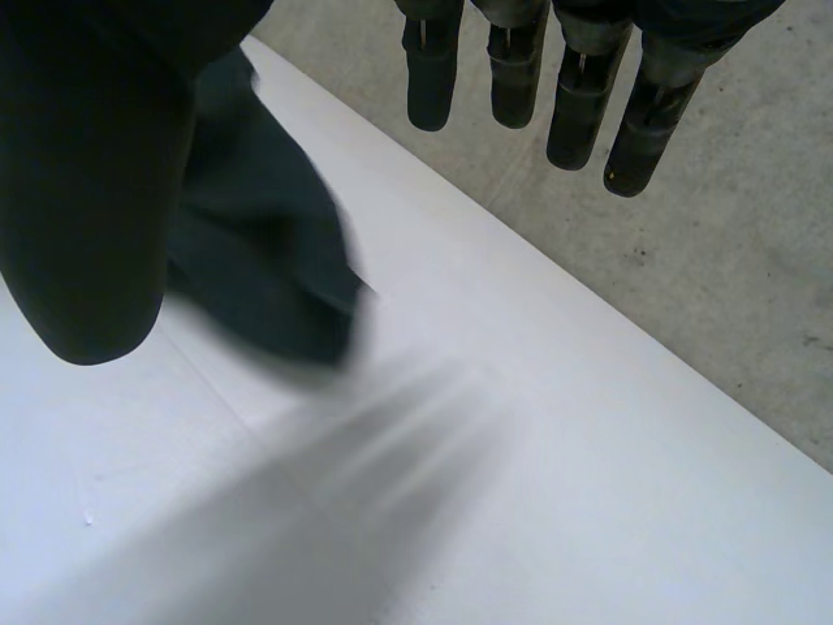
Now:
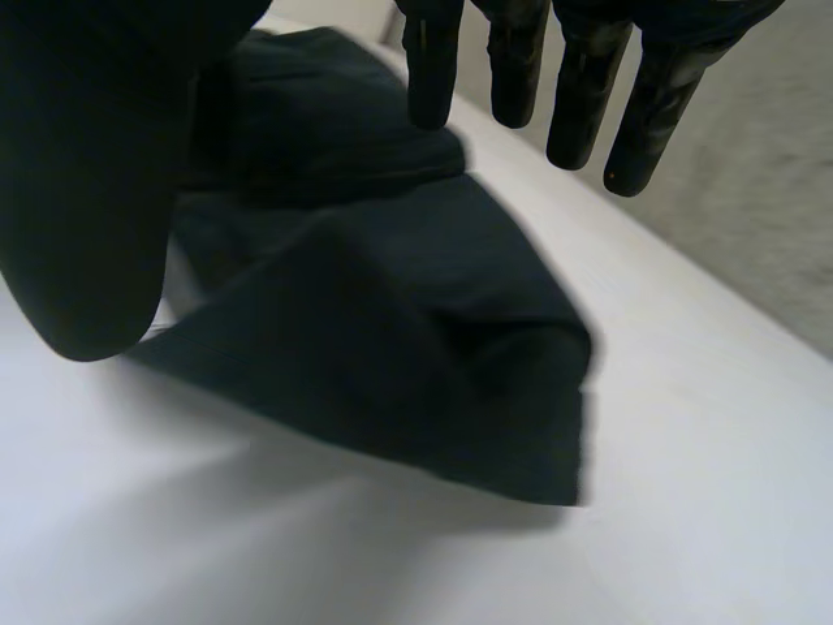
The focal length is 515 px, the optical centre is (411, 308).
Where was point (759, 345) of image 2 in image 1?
[584, 322]
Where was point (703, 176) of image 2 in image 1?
[540, 167]
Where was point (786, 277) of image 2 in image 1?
[611, 259]
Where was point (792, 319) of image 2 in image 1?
[617, 297]
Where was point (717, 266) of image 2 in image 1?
[556, 250]
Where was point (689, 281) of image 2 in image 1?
[527, 266]
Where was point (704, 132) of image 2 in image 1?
[539, 125]
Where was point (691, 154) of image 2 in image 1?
[529, 146]
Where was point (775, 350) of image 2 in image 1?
[598, 326]
